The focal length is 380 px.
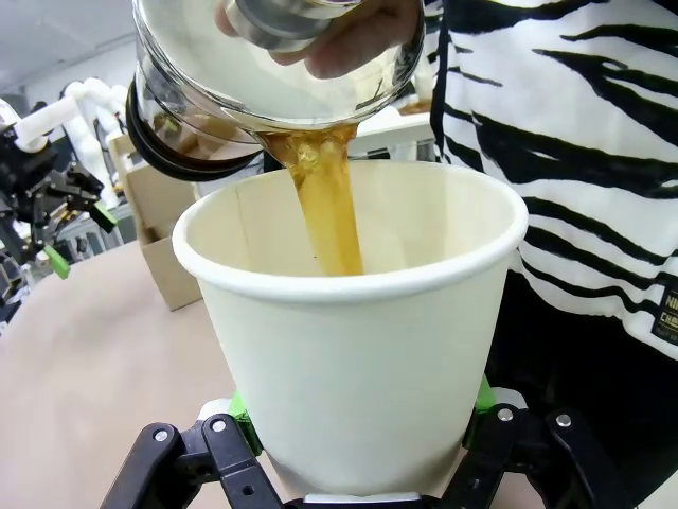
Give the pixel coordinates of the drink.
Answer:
(323, 203)

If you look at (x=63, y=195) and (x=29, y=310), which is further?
(x=29, y=310)

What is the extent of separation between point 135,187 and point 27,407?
12.31 inches

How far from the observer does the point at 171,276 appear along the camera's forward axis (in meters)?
0.442

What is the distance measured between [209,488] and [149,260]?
291 millimetres

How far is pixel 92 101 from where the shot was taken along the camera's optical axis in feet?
5.905

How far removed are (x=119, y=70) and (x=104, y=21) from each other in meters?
1.268

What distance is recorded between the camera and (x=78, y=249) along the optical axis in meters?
1.875

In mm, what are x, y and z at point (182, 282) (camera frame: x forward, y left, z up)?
(449, 194, -24)

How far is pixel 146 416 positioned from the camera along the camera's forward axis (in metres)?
0.295

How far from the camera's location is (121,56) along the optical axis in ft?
15.364

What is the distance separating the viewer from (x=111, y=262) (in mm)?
667

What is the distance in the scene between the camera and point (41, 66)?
3862mm

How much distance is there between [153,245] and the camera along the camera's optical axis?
0.418 metres

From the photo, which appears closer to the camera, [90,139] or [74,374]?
[74,374]

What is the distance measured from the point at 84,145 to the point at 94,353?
1806 millimetres

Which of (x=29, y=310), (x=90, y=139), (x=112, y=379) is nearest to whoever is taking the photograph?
(x=112, y=379)

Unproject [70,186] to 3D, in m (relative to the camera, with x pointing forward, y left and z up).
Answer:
(0.372, 0.320, 0.091)
